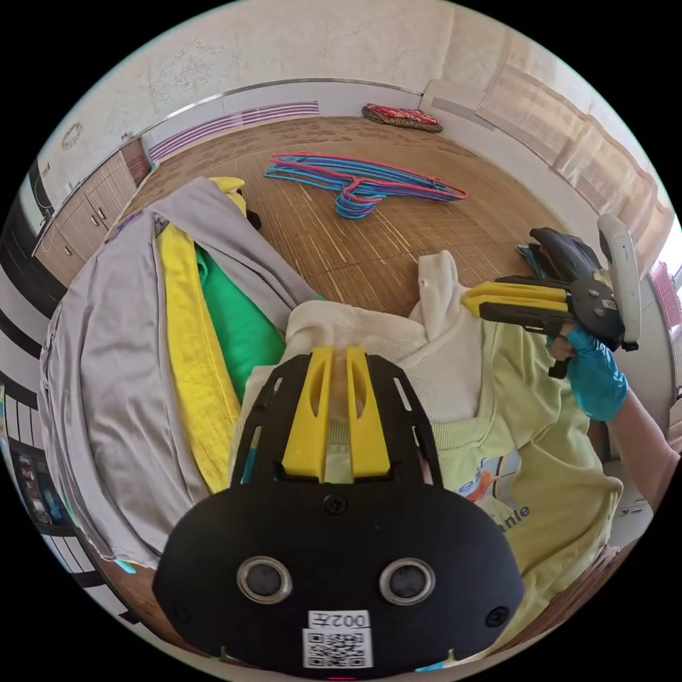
(1) The surface at (201, 490) — depth in meters?
Solution: ~0.112 m
(2) Find the difference in distance from the camera, the surface at (401, 202) versus the surface at (307, 219). I need it in meters.
Solution: ~0.047 m
(3) What is the distance between the camera and the surface at (265, 322) in meters?
Solution: ~0.189 m
(4) What's the distance from my viewpoint to the surface at (490, 237) in meters?
Solution: ~0.331 m
(5) i need the depth for the surface at (427, 190)
I need it in meters.
Solution: ~0.302 m
(6) Estimate the distance between the camera and the surface at (354, 226). I need it in meters.
Solution: ~0.287 m
